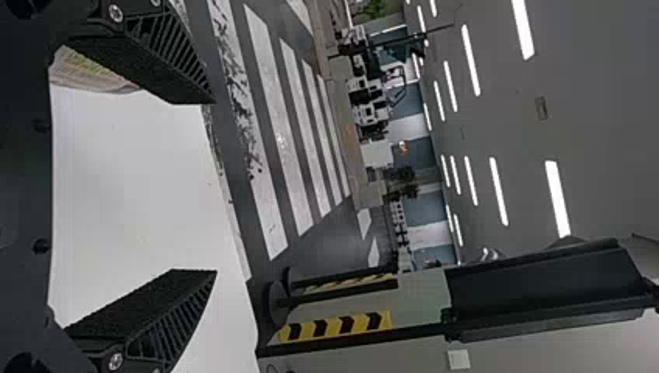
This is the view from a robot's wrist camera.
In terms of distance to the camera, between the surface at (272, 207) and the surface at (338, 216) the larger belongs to the surface at (338, 216).
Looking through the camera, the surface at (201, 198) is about 2 feet away.
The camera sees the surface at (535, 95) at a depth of 12 feet.
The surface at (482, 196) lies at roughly 25 feet from the camera.
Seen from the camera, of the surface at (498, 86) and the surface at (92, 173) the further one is the surface at (498, 86).
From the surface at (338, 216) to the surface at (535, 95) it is 10 feet.
